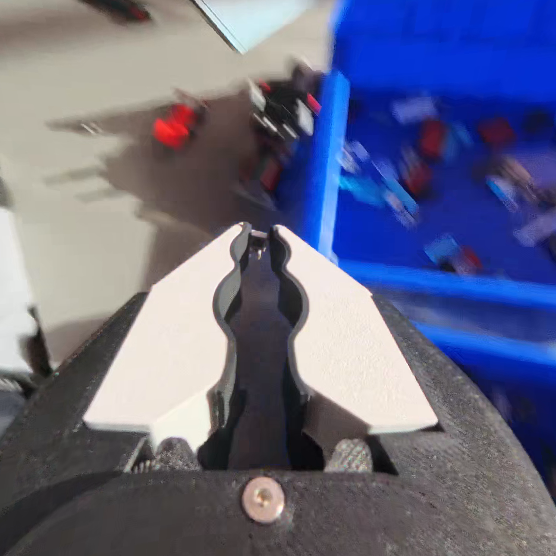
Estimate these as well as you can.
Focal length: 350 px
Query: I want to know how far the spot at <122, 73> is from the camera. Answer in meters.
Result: 0.327 m
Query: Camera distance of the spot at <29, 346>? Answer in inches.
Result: 11.2 in
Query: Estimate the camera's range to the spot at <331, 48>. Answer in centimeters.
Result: 26.8 cm
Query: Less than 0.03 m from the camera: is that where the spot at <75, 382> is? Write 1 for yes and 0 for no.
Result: 0
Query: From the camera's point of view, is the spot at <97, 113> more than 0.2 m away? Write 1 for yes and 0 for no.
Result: 1
